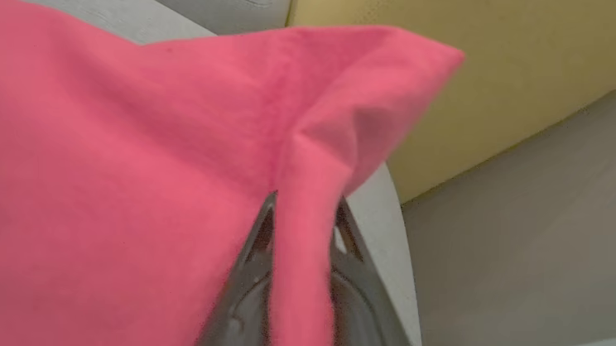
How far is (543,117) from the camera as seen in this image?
494 mm

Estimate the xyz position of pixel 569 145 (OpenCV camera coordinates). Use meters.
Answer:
(0.306, -0.033, 0.481)

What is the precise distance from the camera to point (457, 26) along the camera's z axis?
39.6cm

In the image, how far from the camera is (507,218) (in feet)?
1.663

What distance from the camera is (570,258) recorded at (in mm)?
442

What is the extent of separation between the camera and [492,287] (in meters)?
0.499

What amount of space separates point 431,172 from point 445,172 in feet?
0.065

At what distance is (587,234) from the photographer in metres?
0.436

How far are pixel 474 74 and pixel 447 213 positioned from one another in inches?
8.49

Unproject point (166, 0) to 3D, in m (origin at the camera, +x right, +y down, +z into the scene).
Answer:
(-0.147, -0.179, 0.415)

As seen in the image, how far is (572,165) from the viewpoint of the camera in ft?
1.543

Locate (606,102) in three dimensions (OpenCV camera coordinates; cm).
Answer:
(34.1, -8.1, 46.6)

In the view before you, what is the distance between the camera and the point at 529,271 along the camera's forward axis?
469 mm

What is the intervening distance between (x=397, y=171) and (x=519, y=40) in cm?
23.3

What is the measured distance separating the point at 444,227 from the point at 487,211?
0.065 m

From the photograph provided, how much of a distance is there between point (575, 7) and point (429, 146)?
0.215 metres

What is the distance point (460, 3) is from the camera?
38.1 centimetres

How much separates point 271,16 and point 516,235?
0.398 m
